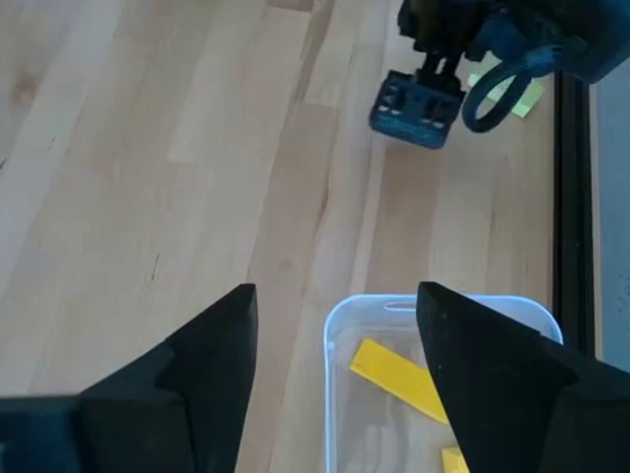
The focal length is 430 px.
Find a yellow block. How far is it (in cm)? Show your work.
Pixel: (377, 363)
Edges: (396, 395), (415, 364)
Size in the image = sqrt((415 - 396)**2 + (395 - 364)**2) = 36 px
Actual size ~ 2.6 cm
Depth = focal length * actual size / size in the image = 430 * 2.6 / 36 = 31.1 cm
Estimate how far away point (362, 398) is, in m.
0.311
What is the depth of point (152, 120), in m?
0.389
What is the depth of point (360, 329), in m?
0.328
